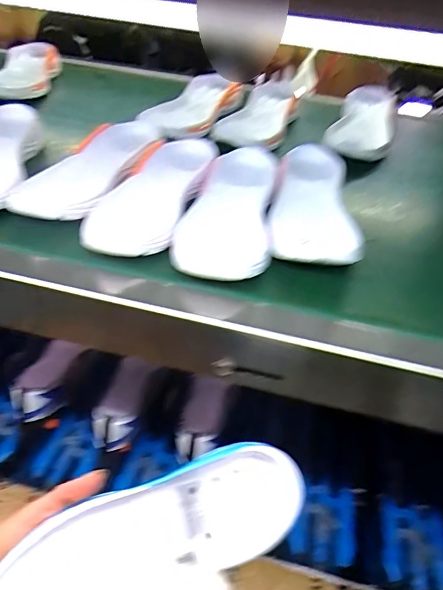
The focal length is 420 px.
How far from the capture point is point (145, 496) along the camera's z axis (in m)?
0.318

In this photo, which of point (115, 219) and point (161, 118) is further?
point (161, 118)

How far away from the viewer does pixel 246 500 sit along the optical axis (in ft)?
1.103

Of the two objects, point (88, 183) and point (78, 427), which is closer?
point (88, 183)

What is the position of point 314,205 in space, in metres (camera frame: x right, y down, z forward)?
(0.114, -0.109, 0.518)

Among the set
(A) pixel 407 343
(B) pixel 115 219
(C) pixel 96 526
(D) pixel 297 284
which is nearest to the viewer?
(C) pixel 96 526

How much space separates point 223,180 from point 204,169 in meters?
0.033

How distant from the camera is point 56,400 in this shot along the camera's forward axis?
0.706 metres

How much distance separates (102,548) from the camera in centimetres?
30.0

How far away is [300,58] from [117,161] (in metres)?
1.090

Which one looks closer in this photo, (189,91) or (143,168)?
(143,168)

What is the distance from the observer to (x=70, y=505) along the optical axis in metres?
0.301

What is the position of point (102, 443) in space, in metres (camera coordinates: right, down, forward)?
(-0.186, 0.233, 0.665)

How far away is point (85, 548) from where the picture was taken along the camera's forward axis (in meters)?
0.297

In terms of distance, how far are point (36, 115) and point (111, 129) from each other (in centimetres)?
13.4

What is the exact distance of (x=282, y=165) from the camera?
0.566 m

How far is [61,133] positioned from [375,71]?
3.273ft

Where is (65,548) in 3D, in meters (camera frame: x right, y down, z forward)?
(-0.108, 0.176, 0.293)

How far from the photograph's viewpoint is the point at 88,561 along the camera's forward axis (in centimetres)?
29.4

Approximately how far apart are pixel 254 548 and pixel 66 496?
5.44 inches

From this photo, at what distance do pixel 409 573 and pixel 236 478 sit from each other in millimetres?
457

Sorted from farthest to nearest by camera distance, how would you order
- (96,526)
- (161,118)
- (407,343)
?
(161,118) > (407,343) > (96,526)

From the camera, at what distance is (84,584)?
11.32 inches
